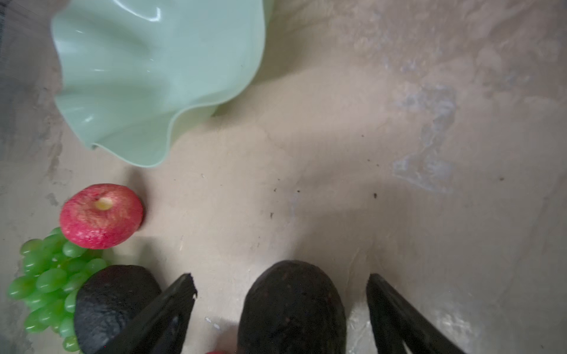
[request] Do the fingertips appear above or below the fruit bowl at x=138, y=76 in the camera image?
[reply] In the camera image, the fingertips are below the fruit bowl at x=138, y=76.
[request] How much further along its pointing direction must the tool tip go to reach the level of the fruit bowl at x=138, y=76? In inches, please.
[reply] Approximately 6.3 in.
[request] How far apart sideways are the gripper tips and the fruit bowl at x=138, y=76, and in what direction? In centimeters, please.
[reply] 14.0 cm left, roughly.
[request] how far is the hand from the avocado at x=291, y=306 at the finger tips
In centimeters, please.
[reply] 1.1 cm, roughly.
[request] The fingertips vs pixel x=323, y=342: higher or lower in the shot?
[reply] The fingertips are higher in the shot.
